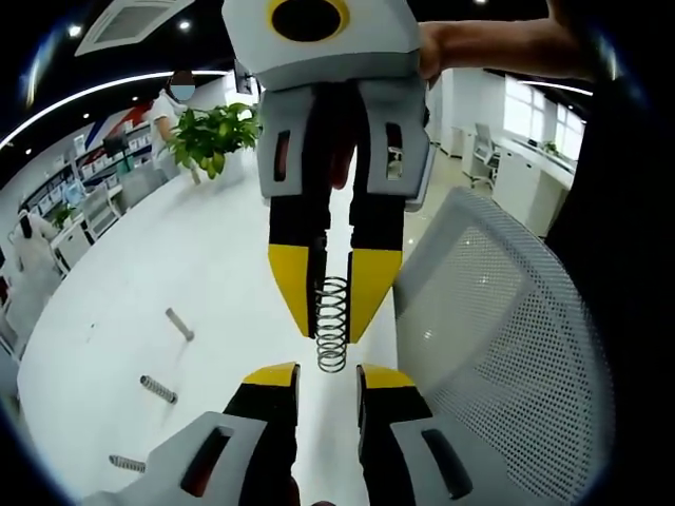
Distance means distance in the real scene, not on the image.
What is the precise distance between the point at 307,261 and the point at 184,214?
0.684m

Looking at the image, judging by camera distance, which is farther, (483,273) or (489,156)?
(489,156)

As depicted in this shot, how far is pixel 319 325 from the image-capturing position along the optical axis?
10.8cm

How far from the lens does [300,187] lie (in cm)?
9.4

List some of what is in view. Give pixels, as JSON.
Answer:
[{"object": "spring", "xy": [332, 317]}]

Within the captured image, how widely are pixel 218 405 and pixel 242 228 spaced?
373 millimetres

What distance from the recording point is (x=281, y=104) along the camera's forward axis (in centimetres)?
8.9

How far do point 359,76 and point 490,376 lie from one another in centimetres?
26.4

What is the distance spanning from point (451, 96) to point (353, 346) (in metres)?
4.778

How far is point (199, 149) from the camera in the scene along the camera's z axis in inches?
21.85

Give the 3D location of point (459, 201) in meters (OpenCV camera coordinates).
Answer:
(0.145, -0.070, 0.218)

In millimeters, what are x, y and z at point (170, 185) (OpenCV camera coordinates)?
(-900, -436, 949)

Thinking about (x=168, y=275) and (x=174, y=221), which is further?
(x=174, y=221)

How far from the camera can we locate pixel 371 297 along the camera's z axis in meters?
0.091

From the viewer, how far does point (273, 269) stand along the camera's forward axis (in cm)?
10.0

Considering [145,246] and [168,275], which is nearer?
[168,275]

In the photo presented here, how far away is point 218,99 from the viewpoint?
3972 millimetres

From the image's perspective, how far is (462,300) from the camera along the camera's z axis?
0.218m
